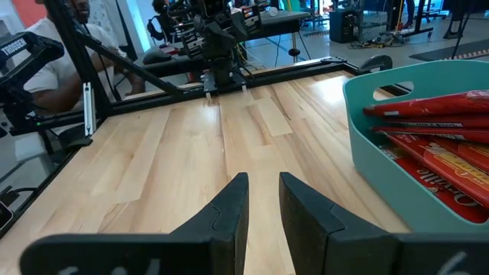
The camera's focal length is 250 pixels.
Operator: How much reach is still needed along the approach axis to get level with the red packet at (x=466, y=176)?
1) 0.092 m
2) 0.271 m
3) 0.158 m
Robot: 1
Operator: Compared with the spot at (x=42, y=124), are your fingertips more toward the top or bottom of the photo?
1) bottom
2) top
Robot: 1
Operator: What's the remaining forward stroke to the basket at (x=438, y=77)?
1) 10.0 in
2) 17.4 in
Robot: 1
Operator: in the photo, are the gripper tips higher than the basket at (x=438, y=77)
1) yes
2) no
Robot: 2
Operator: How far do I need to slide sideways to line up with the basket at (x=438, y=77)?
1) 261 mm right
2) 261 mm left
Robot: 1
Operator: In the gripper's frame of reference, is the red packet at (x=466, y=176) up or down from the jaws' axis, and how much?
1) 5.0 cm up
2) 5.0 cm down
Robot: 2
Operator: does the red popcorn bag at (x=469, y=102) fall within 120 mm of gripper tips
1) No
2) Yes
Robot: 1
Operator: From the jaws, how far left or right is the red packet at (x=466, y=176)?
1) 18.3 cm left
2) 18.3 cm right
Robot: 2
